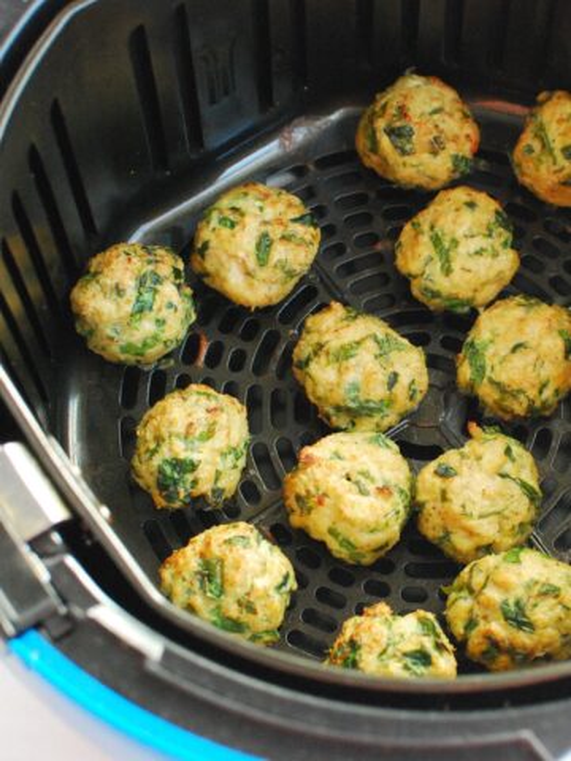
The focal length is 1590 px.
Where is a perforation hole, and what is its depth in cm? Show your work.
Position in the image: (265, 466)
Endpoints: (257, 443), (273, 490)
Size in pixels = √((273 − 257)² + (490 − 443)²) = 50 px
Physical size ≈ 1.6 cm
Depth = focal length × physical size ÷ size in pixels = 1590 × 1.6 ÷ 50 = 50.9 cm
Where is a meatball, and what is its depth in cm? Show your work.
Position in the image: (479, 497)
Endpoints: (436, 544), (521, 444)
Size in pixels = √((521 − 436)² + (544 − 444)²) = 131 px
Physical size ≈ 3.9 cm
Depth = focal length × physical size ÷ size in pixels = 1590 × 3.9 ÷ 131 = 47.3 cm
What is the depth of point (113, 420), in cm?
50.9
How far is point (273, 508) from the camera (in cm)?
49.5
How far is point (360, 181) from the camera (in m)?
0.55
